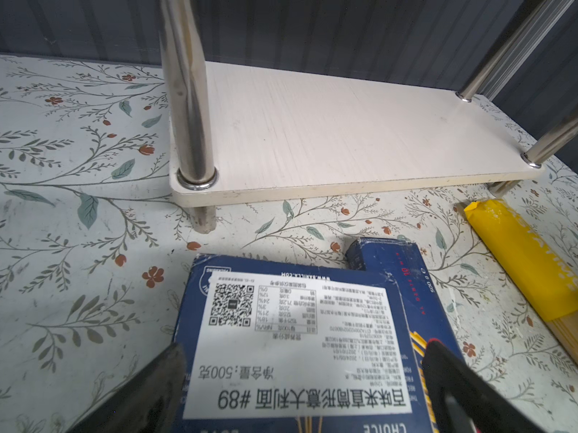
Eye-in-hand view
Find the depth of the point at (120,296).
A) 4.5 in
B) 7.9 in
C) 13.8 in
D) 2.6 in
B) 7.9 in
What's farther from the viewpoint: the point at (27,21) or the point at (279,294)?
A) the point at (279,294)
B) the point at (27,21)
B) the point at (27,21)
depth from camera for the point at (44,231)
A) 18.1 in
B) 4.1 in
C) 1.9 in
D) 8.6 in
D) 8.6 in
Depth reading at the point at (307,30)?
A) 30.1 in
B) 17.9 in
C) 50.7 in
B) 17.9 in
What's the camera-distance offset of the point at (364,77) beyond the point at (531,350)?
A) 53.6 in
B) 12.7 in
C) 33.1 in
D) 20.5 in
B) 12.7 in
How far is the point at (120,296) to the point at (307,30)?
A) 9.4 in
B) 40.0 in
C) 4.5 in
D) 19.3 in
D) 19.3 in
